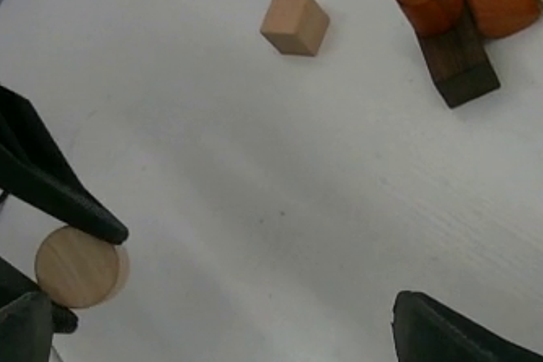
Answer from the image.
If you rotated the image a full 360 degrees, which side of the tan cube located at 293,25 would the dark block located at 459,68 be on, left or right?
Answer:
right
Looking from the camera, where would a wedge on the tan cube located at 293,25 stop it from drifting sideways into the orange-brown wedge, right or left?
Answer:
right
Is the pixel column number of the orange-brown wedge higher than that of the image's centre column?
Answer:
yes
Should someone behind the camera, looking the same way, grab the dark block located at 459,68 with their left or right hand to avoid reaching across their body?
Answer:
right
